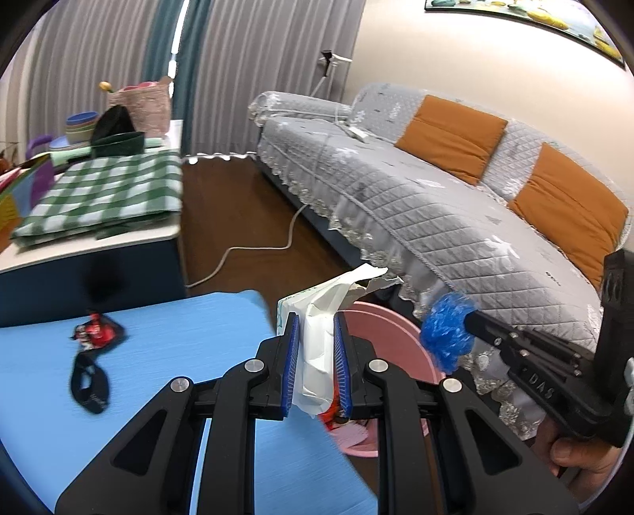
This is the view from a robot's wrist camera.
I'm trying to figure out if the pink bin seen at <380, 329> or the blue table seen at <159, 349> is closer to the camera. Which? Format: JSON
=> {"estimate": "blue table"}
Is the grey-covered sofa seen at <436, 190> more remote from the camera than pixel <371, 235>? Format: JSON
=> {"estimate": false}
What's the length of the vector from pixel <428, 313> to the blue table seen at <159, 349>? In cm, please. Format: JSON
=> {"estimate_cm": 57.2}
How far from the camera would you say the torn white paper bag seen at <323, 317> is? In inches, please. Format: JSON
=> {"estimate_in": 4.9}
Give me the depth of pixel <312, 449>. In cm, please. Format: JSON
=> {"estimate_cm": 17.5}
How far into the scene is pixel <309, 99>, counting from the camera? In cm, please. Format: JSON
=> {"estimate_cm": 144.4}
